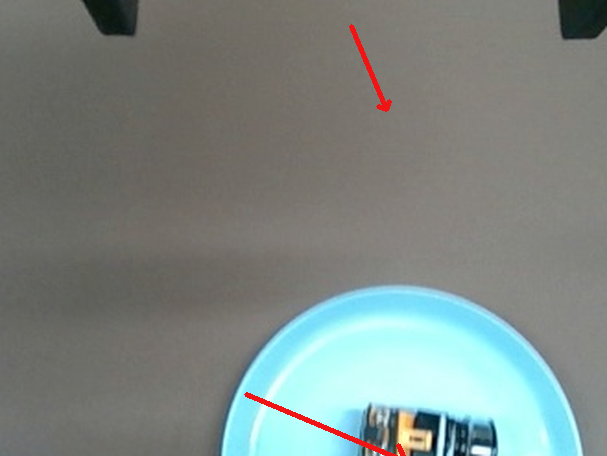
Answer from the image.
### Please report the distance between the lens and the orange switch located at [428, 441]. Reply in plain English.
Around 344 mm.

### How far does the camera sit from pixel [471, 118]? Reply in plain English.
The camera is 449 mm from pixel [471, 118].

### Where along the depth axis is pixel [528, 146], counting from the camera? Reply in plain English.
The camera is 443 mm from pixel [528, 146].

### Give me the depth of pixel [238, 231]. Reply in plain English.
Estimated at 424 mm.

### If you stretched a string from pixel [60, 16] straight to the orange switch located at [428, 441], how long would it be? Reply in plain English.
They're about 356 mm apart.

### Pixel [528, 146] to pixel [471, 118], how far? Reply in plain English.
About 39 mm apart.

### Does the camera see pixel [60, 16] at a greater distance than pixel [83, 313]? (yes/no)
Yes.

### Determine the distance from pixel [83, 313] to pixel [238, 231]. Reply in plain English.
Looks like 100 mm.

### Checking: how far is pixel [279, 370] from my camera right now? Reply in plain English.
The camera is 385 mm from pixel [279, 370].

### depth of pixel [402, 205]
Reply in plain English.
Looks like 429 mm.

